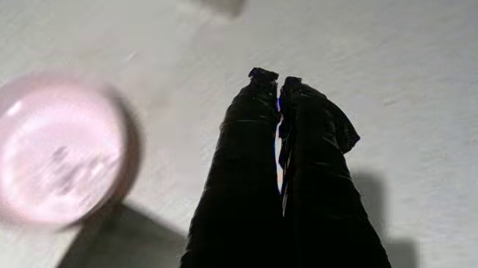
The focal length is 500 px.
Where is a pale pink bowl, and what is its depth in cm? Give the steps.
Pixel: (43, 136)
Opposite edges: (32, 224), (53, 74)
Span in the image = √((53 - 32)² + (224 - 74)²) = 151 px
Real span ≈ 11.3 cm
Depth = focal length × real span / span in the image = 500 × 11.3 / 151 = 37.4 cm
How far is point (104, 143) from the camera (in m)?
0.376
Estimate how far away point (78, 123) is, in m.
0.381
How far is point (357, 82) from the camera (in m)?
0.375
